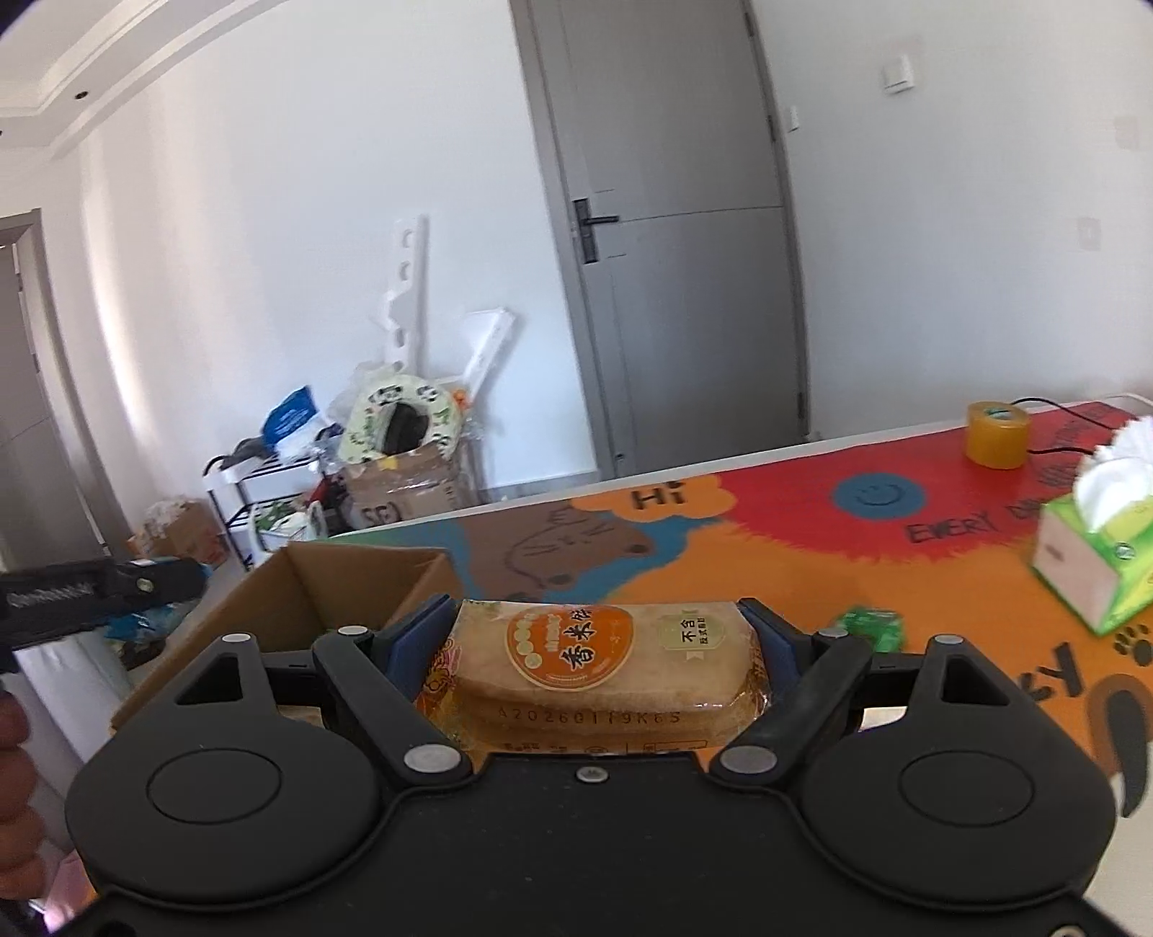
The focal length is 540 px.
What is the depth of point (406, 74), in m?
1.44
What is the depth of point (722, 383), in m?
2.00
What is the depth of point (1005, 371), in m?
0.83
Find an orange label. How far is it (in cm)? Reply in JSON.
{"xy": [562, 646], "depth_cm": 10.9}
